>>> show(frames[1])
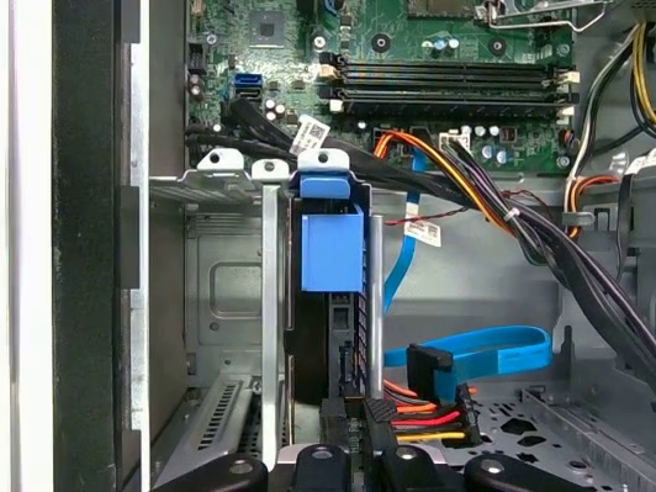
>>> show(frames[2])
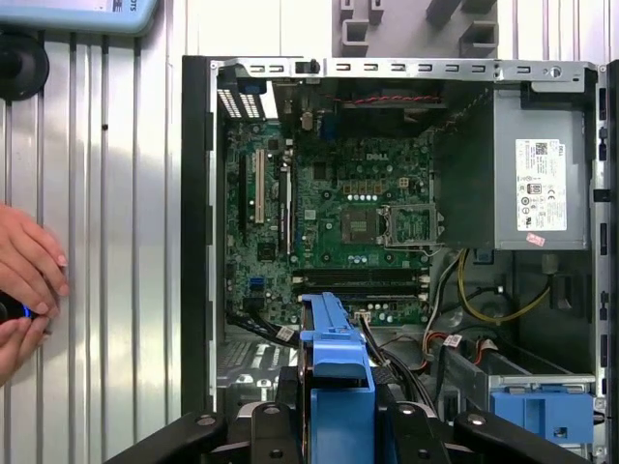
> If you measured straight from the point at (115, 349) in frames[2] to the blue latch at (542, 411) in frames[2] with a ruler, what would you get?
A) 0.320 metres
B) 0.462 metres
B
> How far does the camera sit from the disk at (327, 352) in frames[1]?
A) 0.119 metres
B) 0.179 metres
B
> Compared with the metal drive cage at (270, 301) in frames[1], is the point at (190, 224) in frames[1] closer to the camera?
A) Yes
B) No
B
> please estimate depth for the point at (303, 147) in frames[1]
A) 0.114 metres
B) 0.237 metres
B
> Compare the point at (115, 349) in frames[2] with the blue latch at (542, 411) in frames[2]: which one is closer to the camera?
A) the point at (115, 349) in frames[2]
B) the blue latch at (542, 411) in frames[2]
B
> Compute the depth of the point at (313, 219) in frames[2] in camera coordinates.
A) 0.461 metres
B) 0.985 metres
A
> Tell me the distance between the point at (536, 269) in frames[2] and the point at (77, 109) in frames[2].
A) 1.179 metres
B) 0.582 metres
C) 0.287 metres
B
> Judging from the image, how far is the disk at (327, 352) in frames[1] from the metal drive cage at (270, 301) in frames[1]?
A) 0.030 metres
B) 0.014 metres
A
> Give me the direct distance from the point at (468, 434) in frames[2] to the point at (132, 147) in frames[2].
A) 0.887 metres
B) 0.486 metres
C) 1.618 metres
B
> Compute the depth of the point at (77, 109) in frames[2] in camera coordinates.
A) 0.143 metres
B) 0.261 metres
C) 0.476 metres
C
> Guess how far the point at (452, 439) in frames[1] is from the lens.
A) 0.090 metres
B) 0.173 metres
B
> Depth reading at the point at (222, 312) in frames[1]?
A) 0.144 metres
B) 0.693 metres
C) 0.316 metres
C
